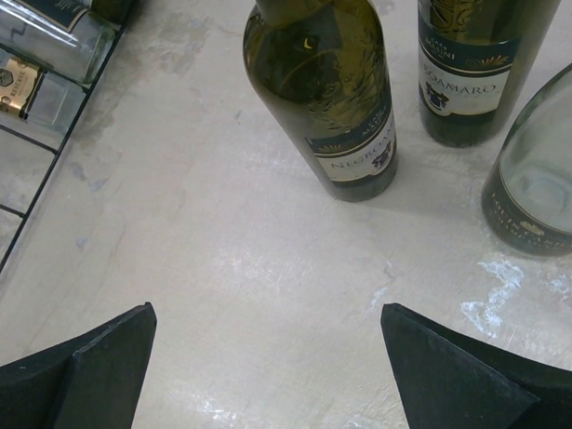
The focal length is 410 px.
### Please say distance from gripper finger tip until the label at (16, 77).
It's 447 mm.

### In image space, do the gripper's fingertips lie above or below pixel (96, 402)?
The gripper's fingertips appear above pixel (96, 402) in the picture.

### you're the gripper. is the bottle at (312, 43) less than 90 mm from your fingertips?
no

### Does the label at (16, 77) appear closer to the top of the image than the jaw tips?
Yes.

